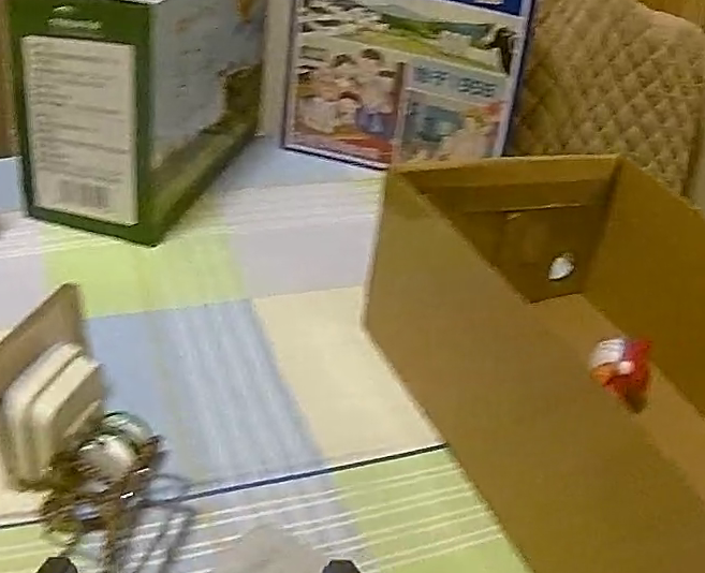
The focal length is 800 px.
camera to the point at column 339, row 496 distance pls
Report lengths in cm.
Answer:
44.1 cm.
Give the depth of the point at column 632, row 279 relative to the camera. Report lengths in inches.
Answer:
It's 23.8 in away.
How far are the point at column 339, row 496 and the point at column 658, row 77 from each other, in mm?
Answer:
Somewhere around 747 mm.
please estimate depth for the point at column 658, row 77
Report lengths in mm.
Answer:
941 mm or so.
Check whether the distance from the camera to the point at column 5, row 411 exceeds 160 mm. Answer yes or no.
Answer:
yes
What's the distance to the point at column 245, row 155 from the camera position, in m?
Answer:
The point at column 245, row 155 sits about 0.791 m away.
